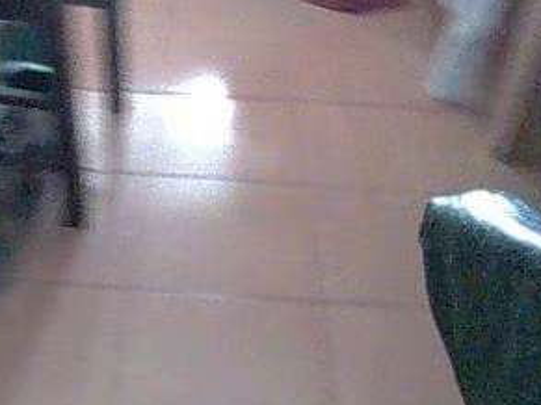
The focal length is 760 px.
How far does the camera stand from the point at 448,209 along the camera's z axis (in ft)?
0.33

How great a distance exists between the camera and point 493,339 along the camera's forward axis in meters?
0.09

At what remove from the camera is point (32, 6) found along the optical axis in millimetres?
940

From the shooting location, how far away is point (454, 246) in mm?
97

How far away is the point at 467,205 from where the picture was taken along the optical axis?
9.7cm

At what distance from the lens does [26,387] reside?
0.94 meters

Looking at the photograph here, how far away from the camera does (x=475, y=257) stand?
3.62 inches

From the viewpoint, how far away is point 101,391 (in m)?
0.95
